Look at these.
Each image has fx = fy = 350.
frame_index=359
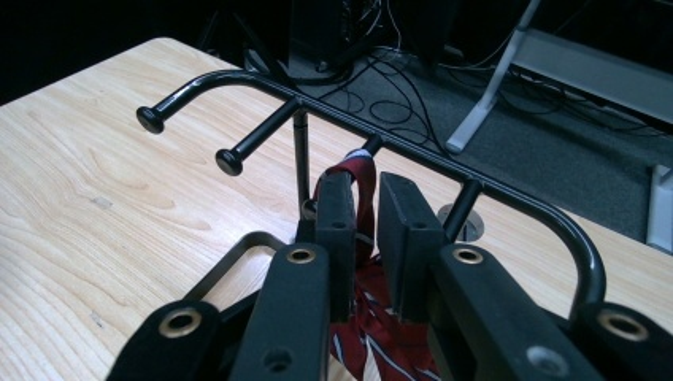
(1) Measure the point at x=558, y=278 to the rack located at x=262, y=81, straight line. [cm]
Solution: 32 centimeters
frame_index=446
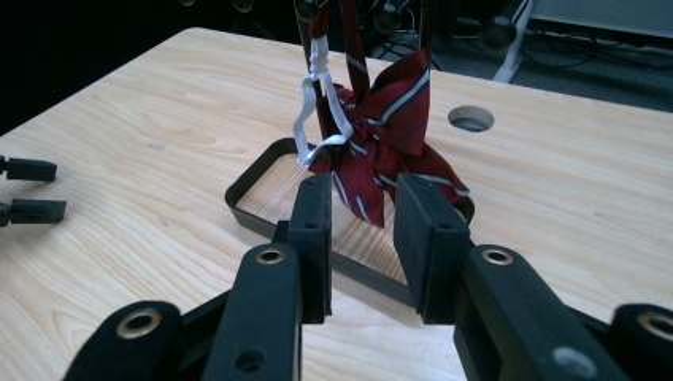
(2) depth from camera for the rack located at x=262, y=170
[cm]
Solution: 34 centimeters
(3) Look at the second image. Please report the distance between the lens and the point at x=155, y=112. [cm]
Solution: 47 centimeters
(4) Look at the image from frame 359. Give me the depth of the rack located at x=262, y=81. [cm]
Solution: 17 centimeters
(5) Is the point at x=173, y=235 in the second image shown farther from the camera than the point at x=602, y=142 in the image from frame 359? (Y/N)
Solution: N
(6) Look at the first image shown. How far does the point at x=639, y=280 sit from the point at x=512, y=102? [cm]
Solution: 152 centimeters
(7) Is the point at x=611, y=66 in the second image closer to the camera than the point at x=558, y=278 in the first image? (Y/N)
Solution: N
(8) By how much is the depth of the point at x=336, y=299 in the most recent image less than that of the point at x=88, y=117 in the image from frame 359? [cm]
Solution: 17 centimeters
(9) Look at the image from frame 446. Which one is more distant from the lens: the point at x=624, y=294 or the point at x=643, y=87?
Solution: the point at x=643, y=87
